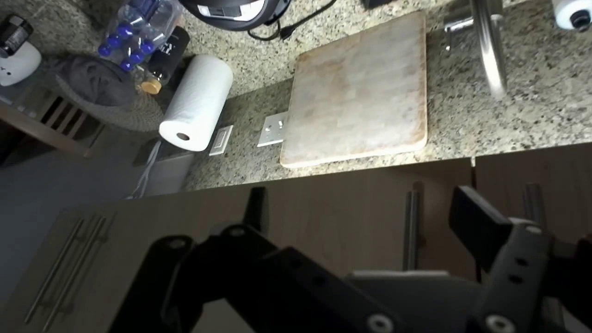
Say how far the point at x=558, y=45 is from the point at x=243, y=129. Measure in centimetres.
It comes to 85.7cm.
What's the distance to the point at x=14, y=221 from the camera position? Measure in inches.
86.6in, roughly.
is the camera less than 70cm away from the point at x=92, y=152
no
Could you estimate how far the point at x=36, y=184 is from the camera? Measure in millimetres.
Around 2326mm.
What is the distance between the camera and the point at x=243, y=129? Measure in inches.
Around 45.5in.
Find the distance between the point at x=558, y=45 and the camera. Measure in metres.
The point at x=558, y=45 sits about 0.664m away.
